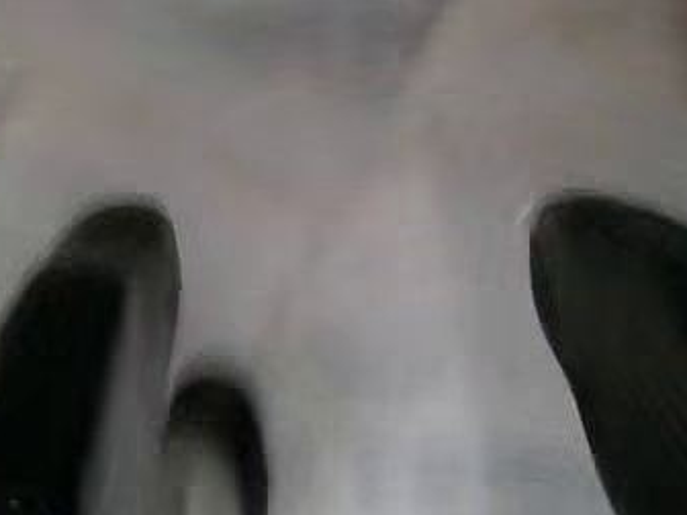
<question>Out of the point at (156, 223) and the point at (422, 135), which one is the farther away?
A) the point at (156, 223)
B) the point at (422, 135)</question>
<answer>B</answer>
<question>I'm trying to figure out if the point at (414, 401) or the point at (640, 221) is closer to the camera. Which?
A) the point at (414, 401)
B) the point at (640, 221)</question>
<answer>B</answer>
<question>From this vantage point, how far off is the point at (383, 50)?
A) 46.6 cm
B) 67.3 cm</question>
<answer>B</answer>
